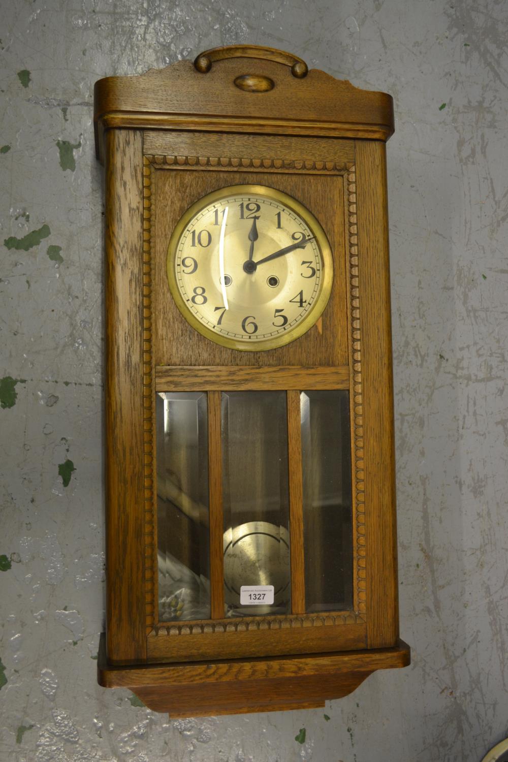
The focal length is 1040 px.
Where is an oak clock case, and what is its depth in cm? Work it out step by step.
Pixel: (245, 384)
Edges: (245, 45), (250, 708)
Span in the image = sqrt((250 - 245)^2 + (708 - 45)^2) = 663 px
True span ≈ 75.7 cm
Distance = focal length * true span / span in the image = 1040 * 75.7 / 663 = 118.7 cm
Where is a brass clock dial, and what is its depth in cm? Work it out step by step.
Pixel: (250, 267)
Edges: (187, 210), (312, 324)
Span in the image = sqrt((312 - 187)^2 + (324 - 210)^2) = 169 px
True span ≈ 19.5 cm
Distance = focal length * true span / span in the image = 1040 * 19.5 / 169 = 120.0 cm
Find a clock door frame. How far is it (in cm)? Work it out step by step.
Pixel: (212, 376)
Edges: (242, 136), (246, 655)
Span in the image = sqrt((246 - 242)^2 + (655 - 136)^2) = 519 px
True span ≈ 58.9 cm
Distance = focal length * true span / span in the image = 1040 * 58.9 / 519 = 118.0 cm
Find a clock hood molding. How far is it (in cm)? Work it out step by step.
Pixel: (240, 103)
Edges: (94, 96), (390, 103)
Span in the image = sqrt((390 - 94)^2 + (103 - 96)^2) = 296 px
True span ≈ 34.1 cm
Distance = focal length * true span / span in the image = 1040 * 34.1 / 296 = 119.8 cm
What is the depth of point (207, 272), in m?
1.19
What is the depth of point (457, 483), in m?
1.39
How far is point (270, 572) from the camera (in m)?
1.18
